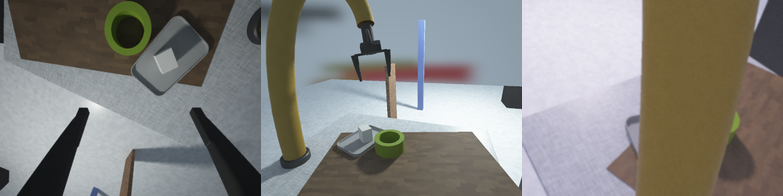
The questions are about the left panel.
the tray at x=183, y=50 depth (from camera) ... 11.9 inches
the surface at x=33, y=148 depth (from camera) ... 67.4 inches
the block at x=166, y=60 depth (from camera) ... 10.4 inches
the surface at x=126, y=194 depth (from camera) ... 40.9 inches
